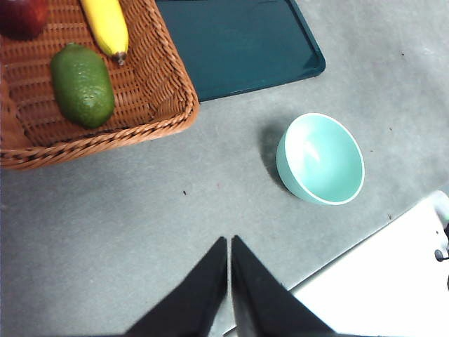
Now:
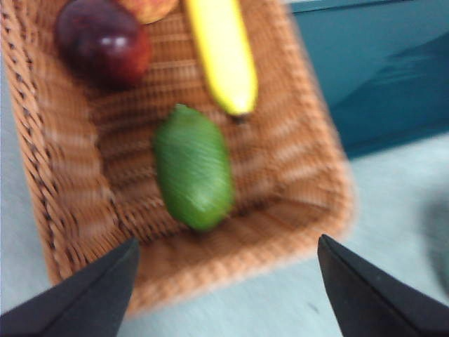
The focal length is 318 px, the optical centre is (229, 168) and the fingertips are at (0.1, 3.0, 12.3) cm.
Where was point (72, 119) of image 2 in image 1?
out of view
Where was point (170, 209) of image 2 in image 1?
[66, 112]
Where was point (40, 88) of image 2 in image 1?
out of view
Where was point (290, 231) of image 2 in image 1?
[155, 122]
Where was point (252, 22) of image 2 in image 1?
out of view
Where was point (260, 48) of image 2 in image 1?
[132, 13]
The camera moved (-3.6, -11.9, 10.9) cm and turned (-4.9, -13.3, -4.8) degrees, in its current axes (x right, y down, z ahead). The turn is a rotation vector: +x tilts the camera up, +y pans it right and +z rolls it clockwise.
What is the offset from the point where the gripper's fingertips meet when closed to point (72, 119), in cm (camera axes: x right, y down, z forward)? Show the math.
Match in image 1: out of view, so can't triangulate
Depth by eye ≈ 22.6 cm
Right of the camera = (x - centre x) × depth / focal length = (72 - 229) × 22.6 / 318 = -11.2 cm
Down from the camera = (y - centre y) × depth / focal length = (119 - 168) × 22.6 / 318 = -3.5 cm
From the fingertips = (right, down, depth) - fingertips = (-11.2, -3.5, 22.6) - (0.1, 3.0, 12.3) = (-11.3, -6.5, 10.3) cm
Between the fingers? no
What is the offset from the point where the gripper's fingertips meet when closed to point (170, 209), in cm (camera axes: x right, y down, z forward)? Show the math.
Match in image 1: (66, 112)
Lens distortion: small
Without the rotation = (66, 112) rotated by (4.9, 13.3, 4.8) degrees = (154, 80)
Shift in y = 80 - 209 = -129 px
Pixels from centre = 80 - 168 = -88 px
Depth = (focal length × move down - pixels from centre × move ahead) / shift = (318 × (-11.9) - (-88) × 10.9) / (-129) = (-3784.2 - (-959.2)) / (-129) = -2825 / (-129) = 21.9 cm
Right of the camera = (x - centre x) × depth / focal length = (170 - 229) × 21.9 / 318 = -4.1 cm
Down from the camera = (y - centre y) × depth / focal length = (209 - 168) × 21.9 / 318 = 2.8 cm
From the fingertips = (right, down, depth) - fingertips = (-4.1, 2.8, 21.9) - (0.1, 3.0, 12.3) = (-4.2, -0.2, 9.6) cm
Between the fingers? no
